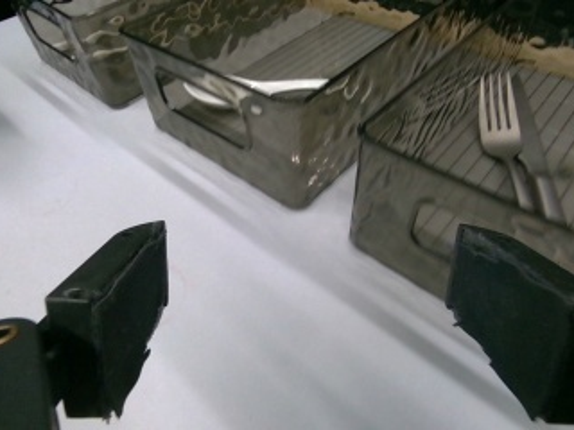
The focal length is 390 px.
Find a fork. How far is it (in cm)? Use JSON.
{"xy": [497, 111], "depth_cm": 26.7}
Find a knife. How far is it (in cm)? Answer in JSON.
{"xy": [531, 156], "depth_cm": 24.5}
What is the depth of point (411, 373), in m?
0.170
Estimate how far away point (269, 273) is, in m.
0.210
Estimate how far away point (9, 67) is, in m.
0.390
